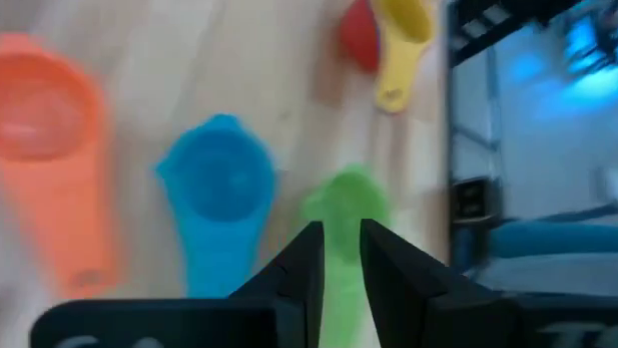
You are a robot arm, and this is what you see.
Quick one: depth of the spot at pixel (49, 45) in millimetres?

Approximately 196 millimeters

How far back from the lens is the spot at pixel (342, 329) in millimetres?

Approximately 247 millimeters

The spot at pixel (252, 229) is how far from the camera in millimetres?

Approximately 198 millimeters

how far away is the spot at pixel (156, 220) from the camera in this shot
Use millimetres.

Approximately 202 millimeters

Work out how far the spot at pixel (162, 85) is from the camera's viewpoint. Use millimetres.

Approximately 225 millimeters

From the camera, how far is the spot at pixel (184, 37) in millimetres?

Approximately 242 millimeters

Distance from camera to the spot at pixel (54, 149): does it exceed 400 millimeters?

No

